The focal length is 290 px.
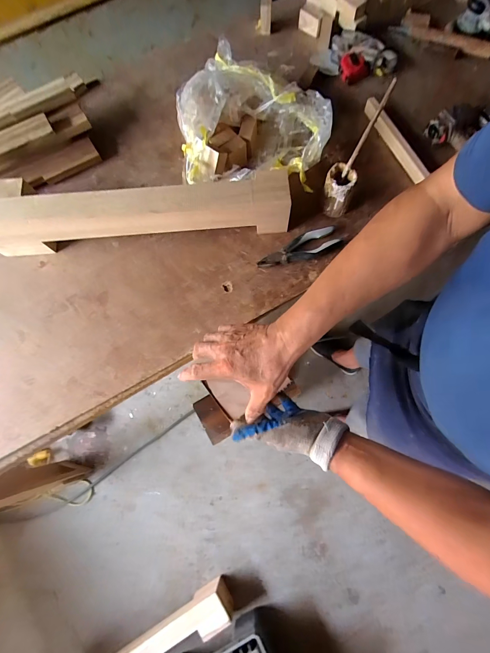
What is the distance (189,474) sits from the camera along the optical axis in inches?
47.51

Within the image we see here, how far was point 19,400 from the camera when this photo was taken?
61.8 cm

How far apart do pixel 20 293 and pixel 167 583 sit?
1159 mm

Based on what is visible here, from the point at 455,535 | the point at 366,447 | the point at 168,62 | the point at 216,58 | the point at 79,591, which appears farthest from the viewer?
the point at 79,591

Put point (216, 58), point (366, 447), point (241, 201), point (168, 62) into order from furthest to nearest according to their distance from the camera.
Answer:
point (168, 62), point (216, 58), point (241, 201), point (366, 447)

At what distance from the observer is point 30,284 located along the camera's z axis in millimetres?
695

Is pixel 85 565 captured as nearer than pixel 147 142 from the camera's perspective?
No

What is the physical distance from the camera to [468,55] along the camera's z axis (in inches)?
28.52

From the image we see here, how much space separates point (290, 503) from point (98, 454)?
83.1cm

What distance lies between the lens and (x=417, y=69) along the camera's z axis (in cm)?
74.2

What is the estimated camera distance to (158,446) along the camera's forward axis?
4.055 feet

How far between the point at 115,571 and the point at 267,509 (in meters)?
0.639

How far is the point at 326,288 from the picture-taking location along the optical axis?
0.349m

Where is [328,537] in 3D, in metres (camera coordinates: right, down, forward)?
(0.337, 0.843, 1.090)

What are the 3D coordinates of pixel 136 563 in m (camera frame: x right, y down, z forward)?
(-0.420, 0.939, 1.120)

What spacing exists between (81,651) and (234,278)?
1511mm

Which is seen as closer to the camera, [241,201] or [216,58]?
[241,201]

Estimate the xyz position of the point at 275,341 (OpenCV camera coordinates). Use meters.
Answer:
(0.041, 0.022, 0.369)

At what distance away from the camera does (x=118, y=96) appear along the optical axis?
79.2 centimetres

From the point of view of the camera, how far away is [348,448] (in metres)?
0.370

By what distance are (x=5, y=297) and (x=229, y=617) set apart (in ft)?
3.993

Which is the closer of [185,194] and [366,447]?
[366,447]

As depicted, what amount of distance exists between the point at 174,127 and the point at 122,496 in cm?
132.3
